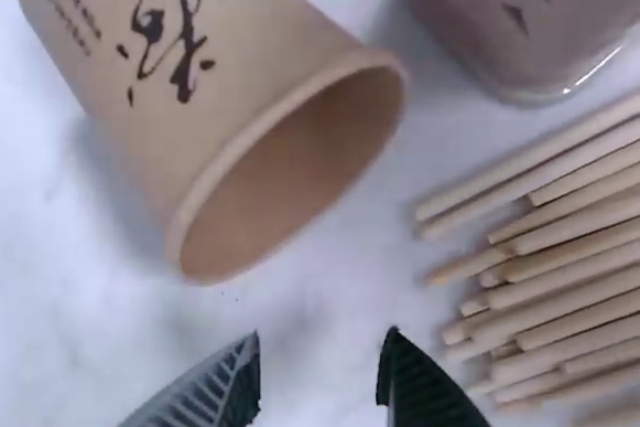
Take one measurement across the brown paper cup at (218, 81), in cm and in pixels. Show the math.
Real size ≈ 5.5 cm
Endpoints: (109, 146), (327, 18)
Size in pixels = √((327 - 109)² + (146 - 18)²) = 253 px
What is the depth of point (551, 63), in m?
0.130
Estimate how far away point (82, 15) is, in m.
0.109
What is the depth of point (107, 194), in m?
0.175
